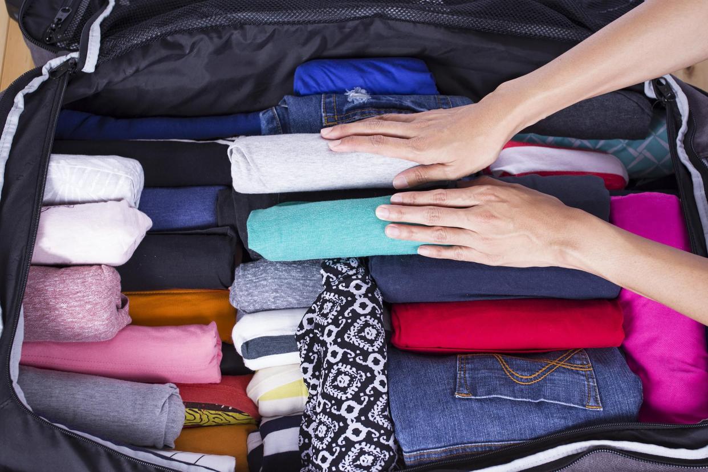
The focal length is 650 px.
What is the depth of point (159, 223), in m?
0.708
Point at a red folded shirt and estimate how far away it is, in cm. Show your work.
Position in the image: (505, 326)
Edge pixels: (393, 328), (620, 324)
Apparent size = sqrt((620 - 393)^2 + (328 - 324)^2) = 227 px
True size: about 22.0 cm
Depth = focal length * true size / apparent size = 650 * 22.0 / 227 = 63.0 cm
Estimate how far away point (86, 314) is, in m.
0.612
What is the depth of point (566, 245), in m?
0.583
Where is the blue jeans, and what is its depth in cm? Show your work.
Position in the image: (503, 398)
Edge pixels: (392, 410), (641, 383)
Apparent size = sqrt((641 - 392)^2 + (410 - 383)^2) = 250 px
True size: about 23.4 cm
Depth = focal length * true size / apparent size = 650 * 23.4 / 250 = 60.8 cm
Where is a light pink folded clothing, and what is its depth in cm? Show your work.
Position in the image: (137, 355)
Edge pixels: (20, 359), (221, 354)
Apparent size = sqrt((221 - 20)^2 + (359 - 354)^2) = 201 px
True size: about 20.4 cm
Depth = focal length * true size / apparent size = 650 * 20.4 / 201 = 66.0 cm
